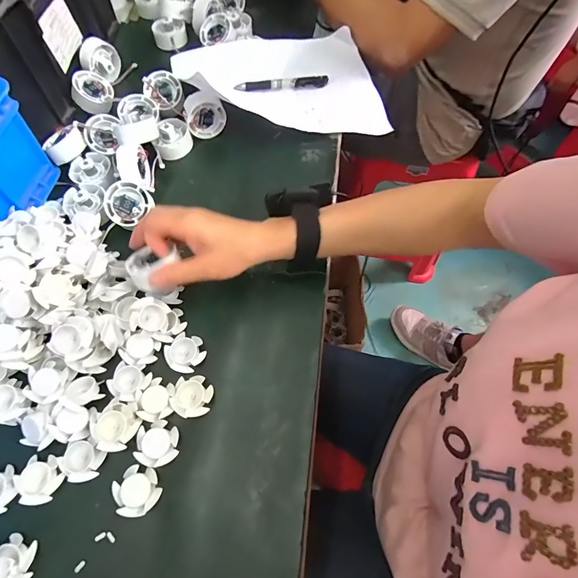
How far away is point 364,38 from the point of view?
59.0 centimetres

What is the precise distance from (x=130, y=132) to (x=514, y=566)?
0.533 metres

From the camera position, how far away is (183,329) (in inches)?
14.69

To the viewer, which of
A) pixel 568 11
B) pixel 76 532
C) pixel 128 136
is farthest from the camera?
pixel 568 11

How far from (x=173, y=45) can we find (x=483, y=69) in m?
0.557

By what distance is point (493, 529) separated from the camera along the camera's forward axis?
0.625ft

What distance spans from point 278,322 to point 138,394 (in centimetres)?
16.2

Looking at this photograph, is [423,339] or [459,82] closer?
[459,82]

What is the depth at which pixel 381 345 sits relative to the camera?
1112mm

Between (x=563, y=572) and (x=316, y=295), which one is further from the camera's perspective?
(x=316, y=295)

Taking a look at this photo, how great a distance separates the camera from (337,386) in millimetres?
562

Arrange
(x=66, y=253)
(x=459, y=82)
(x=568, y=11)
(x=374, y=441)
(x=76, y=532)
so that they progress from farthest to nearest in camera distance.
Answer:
(x=459, y=82)
(x=568, y=11)
(x=374, y=441)
(x=66, y=253)
(x=76, y=532)

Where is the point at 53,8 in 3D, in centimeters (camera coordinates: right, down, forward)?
(-31.9, -37.2, 48.9)

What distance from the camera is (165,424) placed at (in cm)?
31.7

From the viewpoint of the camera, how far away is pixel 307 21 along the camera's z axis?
63.3 centimetres

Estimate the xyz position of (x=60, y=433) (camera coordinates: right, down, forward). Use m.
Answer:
(-0.214, 0.136, 0.304)

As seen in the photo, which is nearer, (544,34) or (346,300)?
(544,34)

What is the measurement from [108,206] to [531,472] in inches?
18.16

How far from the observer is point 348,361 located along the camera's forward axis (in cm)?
56.7

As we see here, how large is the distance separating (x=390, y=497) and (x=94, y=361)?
0.359 meters

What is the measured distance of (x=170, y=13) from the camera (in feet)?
1.993

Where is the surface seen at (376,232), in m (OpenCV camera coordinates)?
(0.083, -0.053, 0.357)

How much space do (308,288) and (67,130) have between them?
39.2cm
